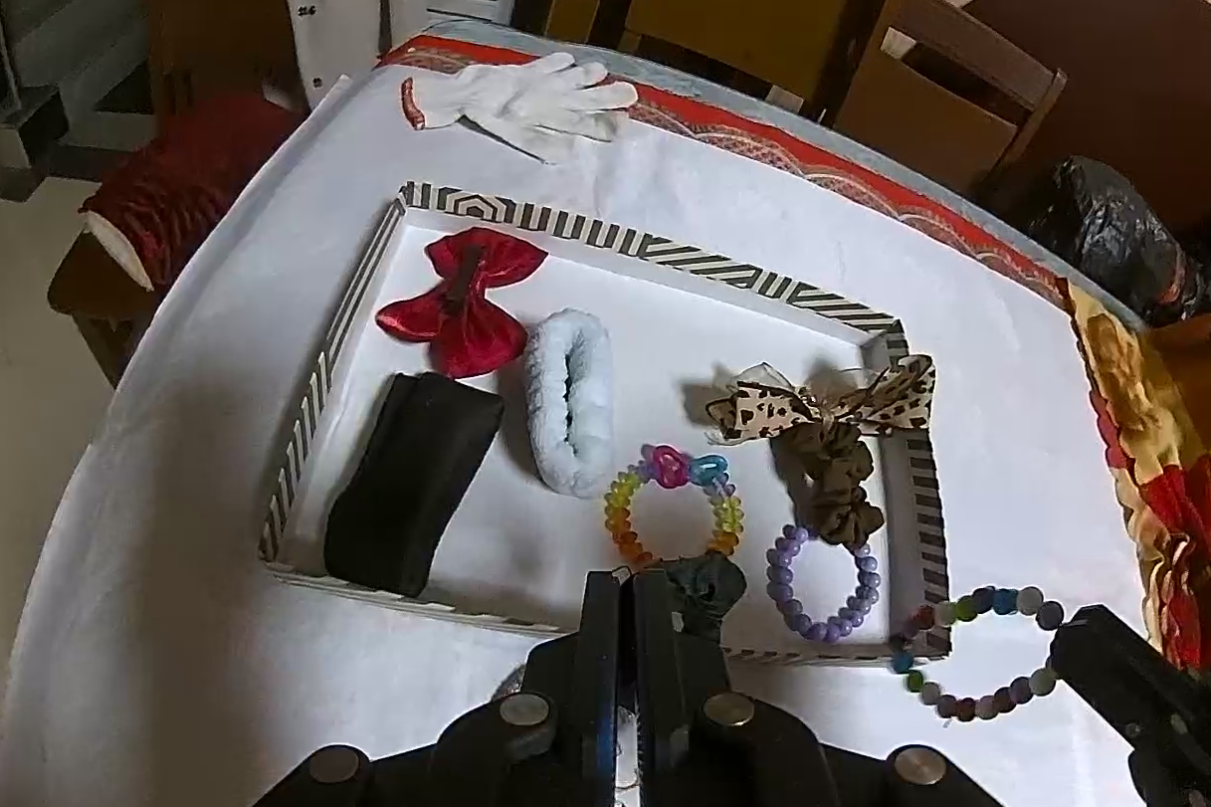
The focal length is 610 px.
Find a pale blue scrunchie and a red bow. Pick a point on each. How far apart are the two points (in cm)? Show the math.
Pale blue scrunchie: at (570, 416), depth ≈ 27.1 cm
Red bow: at (460, 302), depth ≈ 30.3 cm
Offset in the image plane ≈ 8.6 cm
Depth offset = 30.3 - 27.1 = 3.2 cm
Distance = sqrt(offset in the image plane^2 + depth offset^2) = sqrt(8.6^2 + 3.2^2) = 9.2 cm
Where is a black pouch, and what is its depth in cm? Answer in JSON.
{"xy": [411, 496], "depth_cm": 24.0}
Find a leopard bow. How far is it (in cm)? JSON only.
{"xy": [829, 409], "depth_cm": 34.5}
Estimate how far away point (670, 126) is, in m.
0.481
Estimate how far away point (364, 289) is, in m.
0.287
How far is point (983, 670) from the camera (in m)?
0.318
